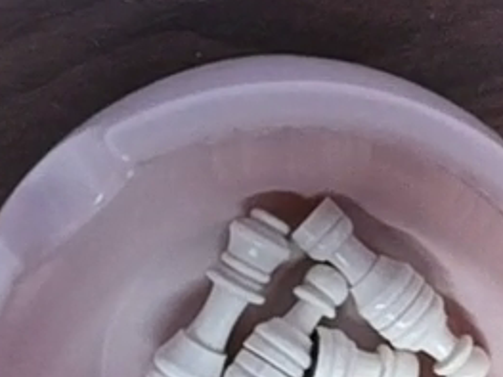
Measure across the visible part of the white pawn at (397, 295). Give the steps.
Actual size: about 1.6 cm
Edges: (369, 323), (418, 275)
Size in pixels = sqrt((418 - 369)^2 + (323 - 275)^2) = 69 px
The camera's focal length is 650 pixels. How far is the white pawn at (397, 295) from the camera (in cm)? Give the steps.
Distance = focal length * actual size / size in pixels = 650 * 1.6 / 69 = 15.1 cm
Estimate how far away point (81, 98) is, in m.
0.164
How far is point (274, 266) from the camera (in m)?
0.149
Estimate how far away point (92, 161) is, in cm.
11.6
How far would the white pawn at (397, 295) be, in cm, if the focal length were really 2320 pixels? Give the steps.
Distance = focal length * actual size / size in pixels = 2320 * 1.6 / 69 = 53.8 cm
